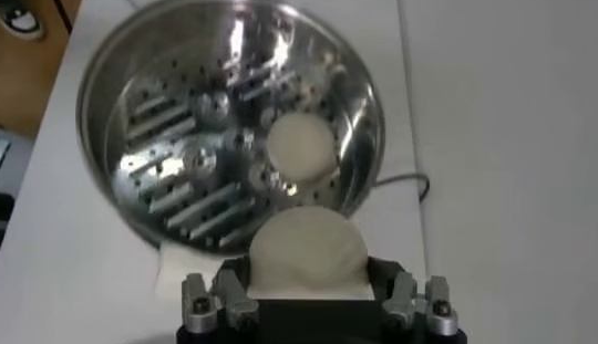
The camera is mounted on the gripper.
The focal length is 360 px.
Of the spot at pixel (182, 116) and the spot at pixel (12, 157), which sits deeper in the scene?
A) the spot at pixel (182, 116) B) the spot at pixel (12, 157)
B
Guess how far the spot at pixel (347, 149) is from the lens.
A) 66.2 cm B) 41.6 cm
B
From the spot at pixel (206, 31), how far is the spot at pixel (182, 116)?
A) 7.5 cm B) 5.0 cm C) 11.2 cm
C
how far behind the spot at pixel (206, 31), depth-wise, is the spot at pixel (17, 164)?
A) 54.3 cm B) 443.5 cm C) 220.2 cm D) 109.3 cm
A
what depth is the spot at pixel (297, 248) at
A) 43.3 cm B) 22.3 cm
B
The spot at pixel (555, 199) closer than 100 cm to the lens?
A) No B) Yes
B
